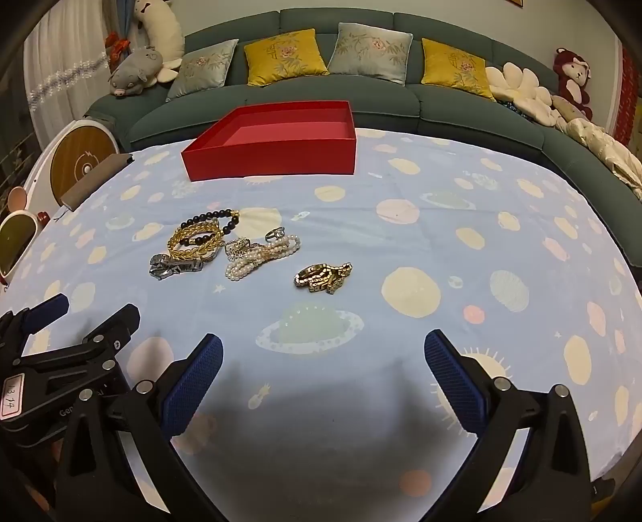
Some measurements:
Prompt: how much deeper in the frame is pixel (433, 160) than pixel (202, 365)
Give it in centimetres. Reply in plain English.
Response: Pixel (433, 160) is 25.4cm farther back.

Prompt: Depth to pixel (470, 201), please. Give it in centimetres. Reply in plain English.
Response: Close to 26.8cm.

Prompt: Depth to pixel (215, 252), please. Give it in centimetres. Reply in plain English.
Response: I'd say 21.9cm.

